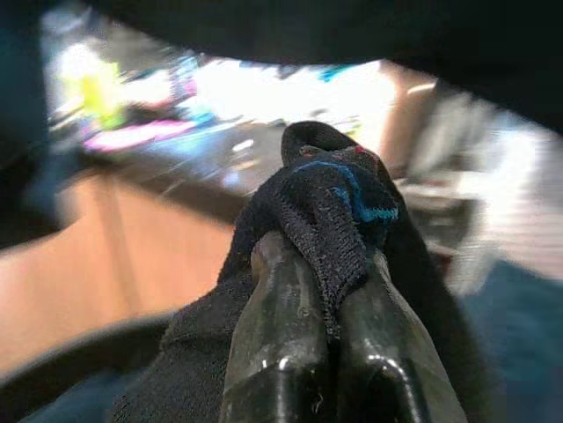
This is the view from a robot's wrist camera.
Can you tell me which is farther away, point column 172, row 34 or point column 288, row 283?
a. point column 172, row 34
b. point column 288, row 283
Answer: a. point column 172, row 34
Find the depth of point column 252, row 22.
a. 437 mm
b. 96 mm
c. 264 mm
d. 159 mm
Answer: d. 159 mm
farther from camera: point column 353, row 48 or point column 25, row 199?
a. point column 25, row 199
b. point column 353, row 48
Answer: a. point column 25, row 199
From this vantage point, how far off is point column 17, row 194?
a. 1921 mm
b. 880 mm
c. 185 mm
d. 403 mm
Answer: c. 185 mm
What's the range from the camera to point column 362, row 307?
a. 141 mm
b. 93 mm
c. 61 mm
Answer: c. 61 mm
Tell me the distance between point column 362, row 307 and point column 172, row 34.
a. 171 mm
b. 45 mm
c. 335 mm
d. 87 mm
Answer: a. 171 mm
